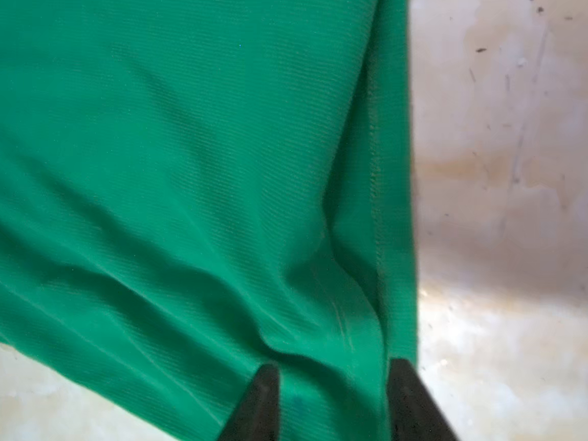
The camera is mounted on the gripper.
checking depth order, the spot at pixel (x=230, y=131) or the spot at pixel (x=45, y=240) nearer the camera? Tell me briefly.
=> The spot at pixel (x=230, y=131) is closest.
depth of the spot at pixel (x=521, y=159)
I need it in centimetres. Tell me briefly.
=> Somewhere near 12.1 cm.
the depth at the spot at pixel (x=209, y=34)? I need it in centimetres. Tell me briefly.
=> The camera is 13.9 cm from the spot at pixel (x=209, y=34).
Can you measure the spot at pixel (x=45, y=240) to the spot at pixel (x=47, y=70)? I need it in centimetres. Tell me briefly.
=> 8.4 cm
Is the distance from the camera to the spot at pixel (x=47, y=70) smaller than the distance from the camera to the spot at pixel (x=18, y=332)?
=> Yes.
